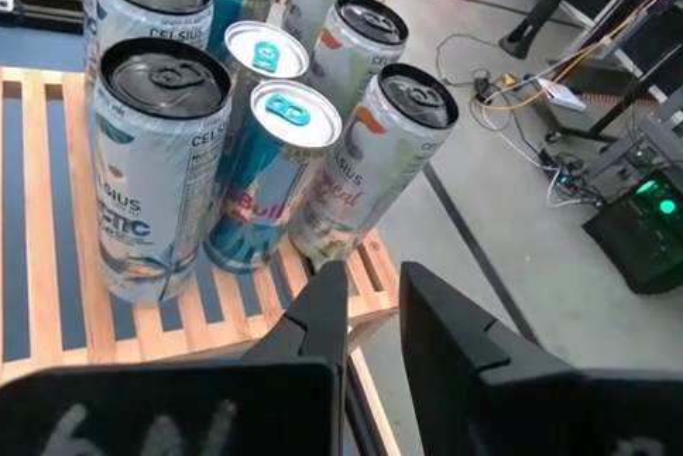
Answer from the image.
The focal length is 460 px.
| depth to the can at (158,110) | 18 centimeters |
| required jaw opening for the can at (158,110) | 5 centimeters |
